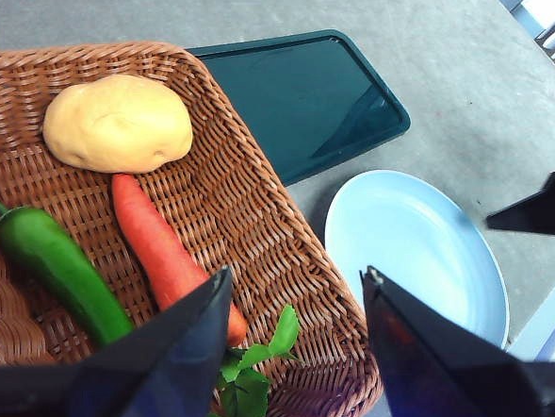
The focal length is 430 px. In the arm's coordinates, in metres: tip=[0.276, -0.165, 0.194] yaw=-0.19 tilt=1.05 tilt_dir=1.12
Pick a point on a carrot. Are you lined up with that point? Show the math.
Carrot: pixel (174, 274)
Going straight down, the gripper lands at: (178, 399)
Error right in the image ≈ -0.021 m
Error up in the image ≈ 0.058 m
Image right, in the arm's axes = (cos(yaw), sin(yaw)) = (cos(-0.19), sin(-0.19)) = (0.982, -0.189)
Image up, in the arm's axes = (-sin(yaw), cos(yaw)) = (0.189, 0.982)
Move = error right · image right + error up · image up = -0.021 · (0.982, -0.189) + 0.058 · (0.189, 0.982) = (-0.010, 0.061) m
Target = tip + move = (0.276, -0.165) + (-0.010, 0.061) = (0.266, -0.104) m
Distance to move = √((-0.010)² + 0.061²) = 0.062 m
Lined up (within 0.02 m)? 0.062 ≥ 0.02, so no
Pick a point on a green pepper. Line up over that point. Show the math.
Green pepper: pixel (34, 243)
Going straight down, the gripper lands at: (178, 399)
Error right in the image ≈ -0.099 m
Error up in the image ≈ 0.063 m
Image right, in the arm's axes = (cos(yaw), sin(yaw)) = (cos(-0.19), sin(-0.19)) = (0.982, -0.189)
Image up, in the arm's axes = (-sin(yaw), cos(yaw)) = (0.189, 0.982)
Move = error right · image right + error up · image up = -0.099 · (0.982, -0.189) + 0.063 · (0.189, 0.982) = (-0.085, 0.081) m
Target = tip + move = (0.276, -0.165) + (-0.085, 0.081) = (0.191, -0.084) m
Distance to move = √((-0.085)² + 0.081²) = 0.117 m
Lined up before moving (within 0.02 m)? 0.117 ≥ 0.02, so no
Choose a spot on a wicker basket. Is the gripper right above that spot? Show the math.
Wicker basket: pixel (229, 208)
Going straight down, the gripper lands at: (178, 399)
Error right in the image ≈ 0.011 m
Error up in the image ≈ 0.125 m
Image right, in the arm's axes = (cos(yaw), sin(yaw)) = (cos(-0.19), sin(-0.19)) = (0.982, -0.189)
Image up, in the arm's axes = (-sin(yaw), cos(yaw)) = (0.189, 0.982)
Move = error right · image right + error up · image up = 0.011 · (0.982, -0.189) + 0.125 · (0.189, 0.982) = (0.034, 0.121) m
Target = tip + move = (0.276, -0.165) + (0.034, 0.121) = (0.310, -0.044) m
Distance to move = √(0.034² + 0.121²) = 0.126 m
Lined up (within 0.02 m)? 0.126 ≥ 0.02, so no
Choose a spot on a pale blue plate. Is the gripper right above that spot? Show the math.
Pale blue plate: pixel (390, 222)
Going straight down, the gripper lands at: (178, 399)
Error right in the image ≈ 0.183 m
Error up in the image ≈ 0.175 m
Image right, in the arm's axes = (cos(yaw), sin(yaw)) = (cos(-0.19), sin(-0.19)) = (0.982, -0.189)
Image up, in the arm's axes = (-sin(yaw), cos(yaw)) = (0.189, 0.982)
Move = error right · image right + error up · image up = 0.183 · (0.982, -0.189) + 0.175 · (0.189, 0.982) = (0.213, 0.137) m
Target = tip + move = (0.276, -0.165) + (0.213, 0.137) = (0.489, -0.028) m
Distance to move = √(0.213² + 0.137²) = 0.253 m
Lined up (within 0.02 m)? 0.253 ≥ 0.02, so no
